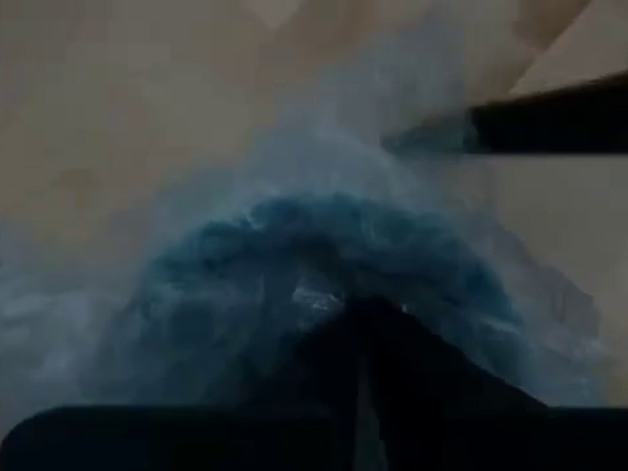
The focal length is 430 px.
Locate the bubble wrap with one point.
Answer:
(314, 298)

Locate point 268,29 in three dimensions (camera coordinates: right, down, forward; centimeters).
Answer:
(-1.8, -8.4, 17.3)

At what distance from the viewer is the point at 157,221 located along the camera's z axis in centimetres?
16.1

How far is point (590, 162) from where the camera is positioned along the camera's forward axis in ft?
0.667

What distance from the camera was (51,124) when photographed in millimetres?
159

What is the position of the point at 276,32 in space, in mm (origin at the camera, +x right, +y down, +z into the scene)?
(-15, -83, 174)

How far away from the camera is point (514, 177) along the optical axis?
0.196 meters

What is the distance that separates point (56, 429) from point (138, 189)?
0.471 feet

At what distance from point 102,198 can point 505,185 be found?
6.79 inches

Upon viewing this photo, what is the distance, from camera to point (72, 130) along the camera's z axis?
0.525 ft

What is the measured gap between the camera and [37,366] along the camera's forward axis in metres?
0.154

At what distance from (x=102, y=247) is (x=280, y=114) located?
86 mm

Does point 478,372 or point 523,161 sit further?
point 523,161

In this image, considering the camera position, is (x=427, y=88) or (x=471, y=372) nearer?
(x=471, y=372)

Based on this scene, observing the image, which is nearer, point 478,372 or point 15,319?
point 478,372

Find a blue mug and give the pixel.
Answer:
[278,255]

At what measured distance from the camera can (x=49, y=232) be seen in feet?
0.518

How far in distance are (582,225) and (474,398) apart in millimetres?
187

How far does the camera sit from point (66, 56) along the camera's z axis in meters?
0.159
